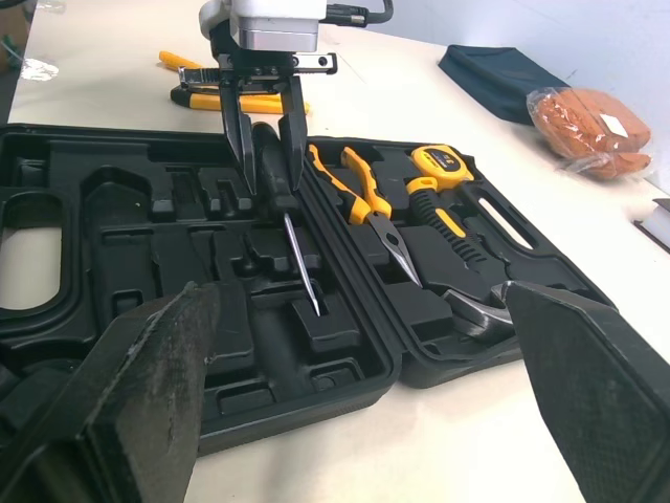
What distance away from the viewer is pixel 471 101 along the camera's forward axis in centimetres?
65.5

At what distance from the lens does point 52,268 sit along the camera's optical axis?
0.21 m

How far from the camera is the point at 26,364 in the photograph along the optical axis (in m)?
0.17

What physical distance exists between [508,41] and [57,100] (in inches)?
31.36

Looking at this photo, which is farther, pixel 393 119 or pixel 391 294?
pixel 393 119

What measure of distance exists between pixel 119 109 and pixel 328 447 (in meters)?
0.33

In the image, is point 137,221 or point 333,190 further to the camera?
point 333,190

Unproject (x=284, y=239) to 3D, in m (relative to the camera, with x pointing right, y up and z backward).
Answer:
(-0.033, 0.006, -0.258)

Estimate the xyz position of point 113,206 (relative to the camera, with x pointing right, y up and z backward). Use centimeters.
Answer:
(-13.9, 2.6, -25.4)

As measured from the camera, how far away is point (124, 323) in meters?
0.07

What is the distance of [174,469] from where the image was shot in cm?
6.8

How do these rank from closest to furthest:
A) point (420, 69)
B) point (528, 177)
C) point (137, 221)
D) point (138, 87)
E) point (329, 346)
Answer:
point (329, 346) → point (137, 221) → point (138, 87) → point (528, 177) → point (420, 69)

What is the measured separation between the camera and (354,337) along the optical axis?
0.723ft

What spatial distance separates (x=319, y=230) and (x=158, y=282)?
102mm

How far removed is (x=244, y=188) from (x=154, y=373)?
0.767 feet

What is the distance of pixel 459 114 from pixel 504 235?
330mm

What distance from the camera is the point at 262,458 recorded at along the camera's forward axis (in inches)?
7.11

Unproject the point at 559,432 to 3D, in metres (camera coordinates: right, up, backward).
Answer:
(0.042, -0.035, -0.078)

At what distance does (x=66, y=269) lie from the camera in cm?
19.5

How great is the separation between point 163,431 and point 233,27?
0.20m

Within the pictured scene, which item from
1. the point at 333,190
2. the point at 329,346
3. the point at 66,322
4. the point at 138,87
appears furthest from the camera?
the point at 138,87

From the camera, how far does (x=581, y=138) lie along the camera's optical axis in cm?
52.5

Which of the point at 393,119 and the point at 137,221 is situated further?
the point at 393,119
